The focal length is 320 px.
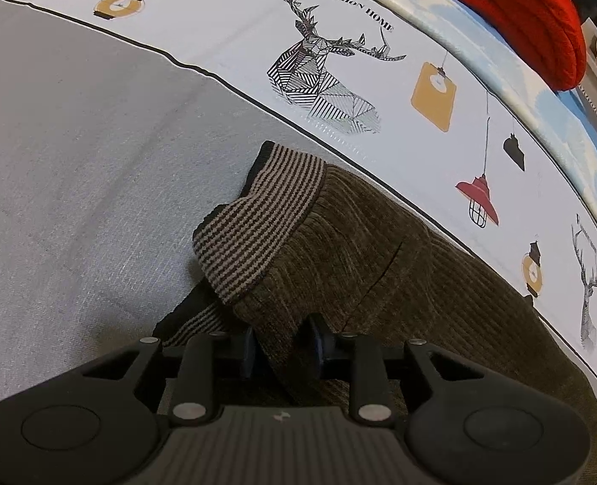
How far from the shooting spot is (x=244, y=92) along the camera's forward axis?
0.254m

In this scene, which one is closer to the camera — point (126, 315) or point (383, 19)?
point (126, 315)

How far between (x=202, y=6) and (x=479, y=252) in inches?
16.20

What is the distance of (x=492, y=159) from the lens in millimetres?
354

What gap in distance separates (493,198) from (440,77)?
0.182 m

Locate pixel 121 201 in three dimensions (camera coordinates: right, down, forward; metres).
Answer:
(-0.126, -0.030, 0.198)

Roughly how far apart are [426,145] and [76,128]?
13.36 inches

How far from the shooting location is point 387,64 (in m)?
0.330

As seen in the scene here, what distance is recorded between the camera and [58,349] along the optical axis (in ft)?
0.516

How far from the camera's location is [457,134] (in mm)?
338

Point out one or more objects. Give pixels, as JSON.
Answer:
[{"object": "printed deer-and-lantern band", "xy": [332, 81]}, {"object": "red blanket", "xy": [526, 11]}, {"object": "striped knit waistband", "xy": [259, 223]}]

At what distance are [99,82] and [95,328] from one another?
208mm

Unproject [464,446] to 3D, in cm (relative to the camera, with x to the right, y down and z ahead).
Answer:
(3.3, 4.0, 4.6)

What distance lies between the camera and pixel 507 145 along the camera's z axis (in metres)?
0.382

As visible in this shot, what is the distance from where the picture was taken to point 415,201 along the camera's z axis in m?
0.285

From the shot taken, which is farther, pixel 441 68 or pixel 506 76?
pixel 506 76

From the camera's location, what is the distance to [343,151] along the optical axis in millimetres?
271

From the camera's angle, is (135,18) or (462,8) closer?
(135,18)
